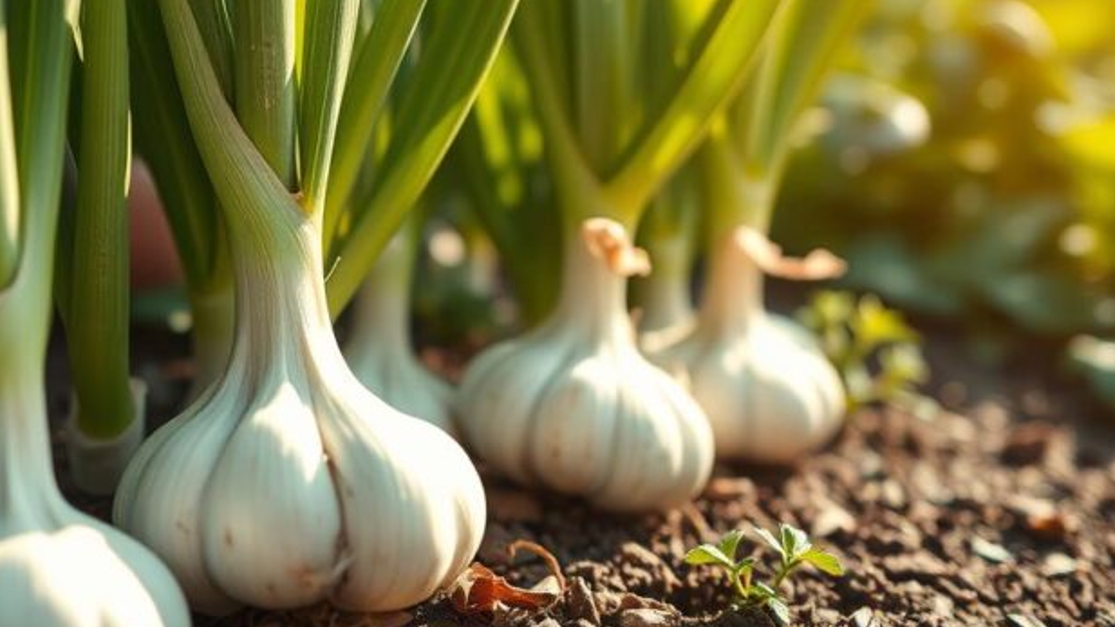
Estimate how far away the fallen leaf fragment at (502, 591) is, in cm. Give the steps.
Edge pixels: (451, 593), (568, 586)
True span ≈ 2.1 cm
Apparent span = sqrt((568 - 451)^2 + (593 - 586)^2) = 117 px
Focal length ≈ 1980 px
Distance from the camera = focal length * true span / apparent span = 1980 * 2.1 / 117 = 35.5 cm
